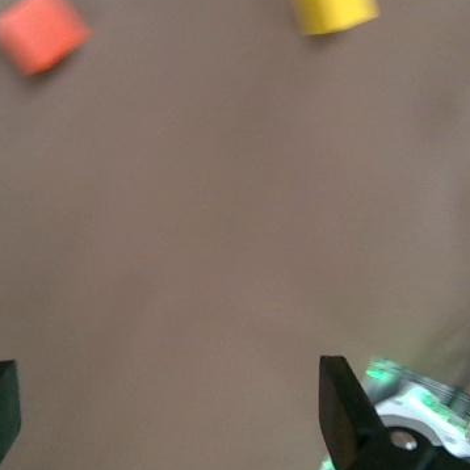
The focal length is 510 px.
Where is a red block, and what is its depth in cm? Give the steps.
Location: (40, 30)
Edges: (17, 1), (61, 58)
Size in pixels = √((61 − 17)² + (58 − 1)²) = 72 px
True size ≈ 5.5 cm
Depth = focal length × true size / size in pixels = 510 × 5.5 / 72 = 39.0 cm
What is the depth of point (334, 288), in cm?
63.1
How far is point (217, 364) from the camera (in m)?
0.58
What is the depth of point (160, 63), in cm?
50.5
